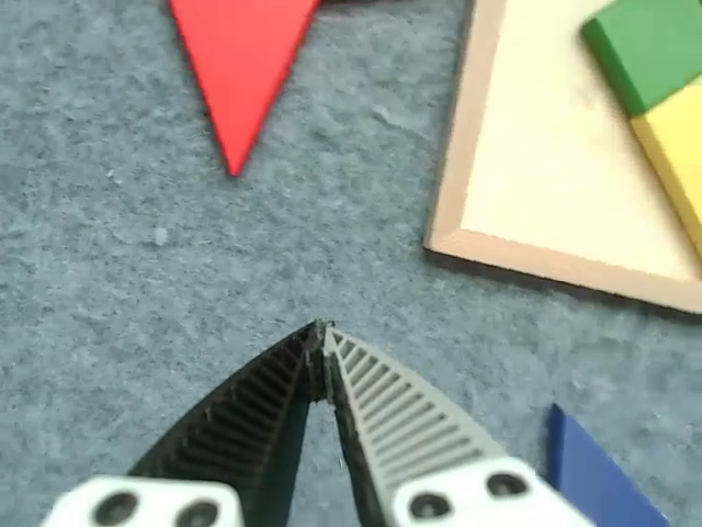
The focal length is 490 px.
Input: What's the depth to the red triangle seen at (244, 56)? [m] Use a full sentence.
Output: The red triangle seen at (244, 56) sits 0.157 metres from the camera.
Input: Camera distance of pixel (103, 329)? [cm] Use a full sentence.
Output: Pixel (103, 329) sits 17.2 centimetres from the camera.
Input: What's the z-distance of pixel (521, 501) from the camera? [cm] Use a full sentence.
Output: Pixel (521, 501) lies at roughly 7.1 centimetres from the camera.
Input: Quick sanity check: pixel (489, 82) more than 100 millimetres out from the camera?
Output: Yes.
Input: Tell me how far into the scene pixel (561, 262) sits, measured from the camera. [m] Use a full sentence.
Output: The z-distance from the camera to pixel (561, 262) is 0.170 metres.
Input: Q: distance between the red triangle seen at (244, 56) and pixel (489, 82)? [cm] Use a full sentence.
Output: Between the red triangle seen at (244, 56) and pixel (489, 82), the distance is 8.1 centimetres.
